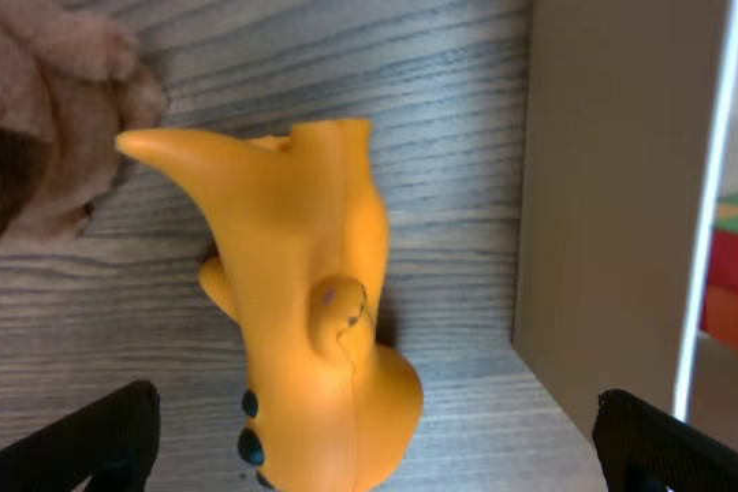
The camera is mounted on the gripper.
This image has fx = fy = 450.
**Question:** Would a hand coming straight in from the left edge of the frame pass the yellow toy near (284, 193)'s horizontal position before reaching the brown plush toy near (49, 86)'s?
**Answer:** no

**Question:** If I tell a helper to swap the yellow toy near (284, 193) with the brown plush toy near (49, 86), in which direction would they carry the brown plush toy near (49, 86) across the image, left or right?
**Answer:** right

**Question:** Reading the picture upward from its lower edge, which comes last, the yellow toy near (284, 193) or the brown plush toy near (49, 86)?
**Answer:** the brown plush toy

